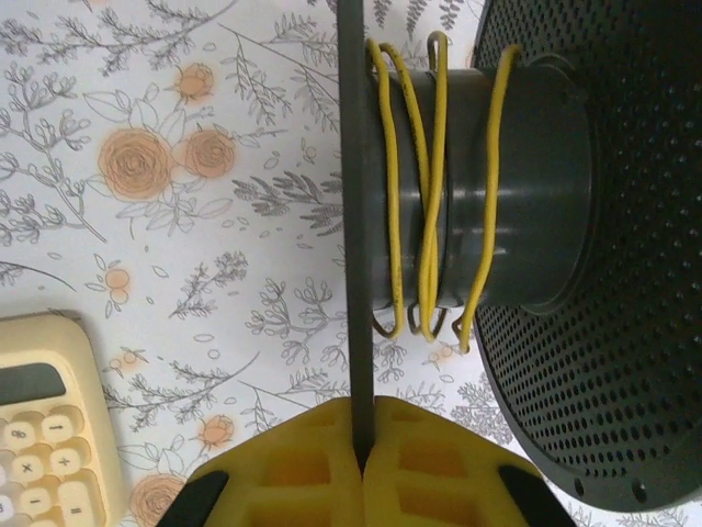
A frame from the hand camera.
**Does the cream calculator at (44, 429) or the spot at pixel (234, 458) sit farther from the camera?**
cream calculator at (44, 429)

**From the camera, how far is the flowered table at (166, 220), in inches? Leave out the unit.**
9.5

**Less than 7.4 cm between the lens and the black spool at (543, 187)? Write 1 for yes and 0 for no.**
0

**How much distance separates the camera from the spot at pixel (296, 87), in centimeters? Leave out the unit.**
24.2

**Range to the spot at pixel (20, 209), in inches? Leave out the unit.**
9.2

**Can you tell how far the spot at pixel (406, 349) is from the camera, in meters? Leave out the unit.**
0.264

